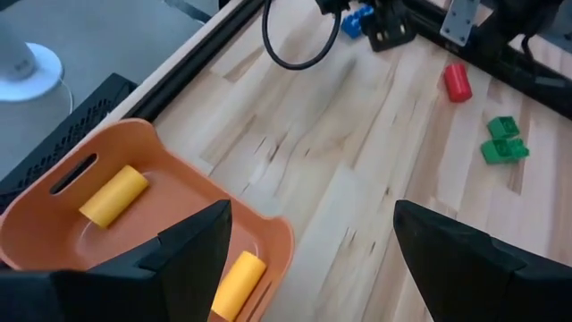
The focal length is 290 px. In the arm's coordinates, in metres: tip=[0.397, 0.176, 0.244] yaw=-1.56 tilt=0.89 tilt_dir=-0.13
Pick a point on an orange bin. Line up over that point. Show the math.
Orange bin: pixel (52, 240)
Spot straight below the gripper: (270, 280)
Offset right in the picture: about -0.193 m
Offset up in the picture: about 0.031 m
Picture right, in the arm's axes = (cos(yaw), sin(yaw)) = (cos(-1.56), sin(-1.56)) = (0.011, -1.000)
Picture up, in the arm's axes = (-sin(yaw), cos(yaw)) = (1.000, 0.011)
Move = offset right * picture right + offset up * picture up = -0.193 * (0.011, -1.000) + 0.031 * (1.000, 0.011) = (0.029, 0.193) m
Goal = tip + move = (0.397, 0.176) + (0.029, 0.193) = (0.426, 0.369) m
Length of the move = sqrt(0.029^2 + 0.193^2) = 0.195 m
Lined up to begin with (within 0.02 m)? 0.195 >= 0.02, so no
